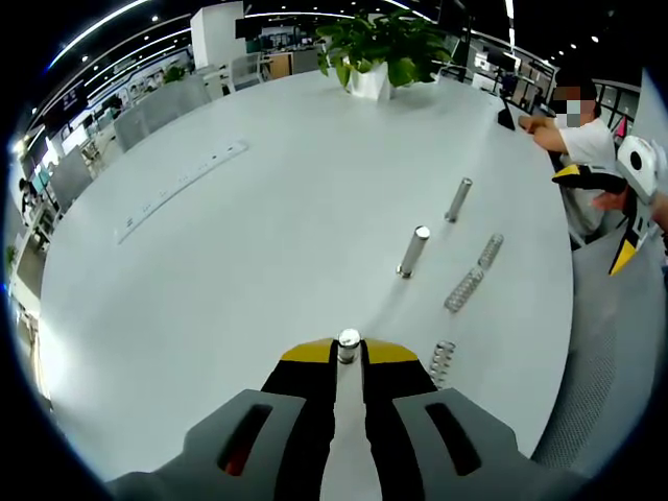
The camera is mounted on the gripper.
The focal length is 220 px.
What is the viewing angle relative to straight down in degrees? 36
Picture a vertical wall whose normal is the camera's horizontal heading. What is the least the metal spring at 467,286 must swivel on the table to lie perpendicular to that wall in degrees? 55
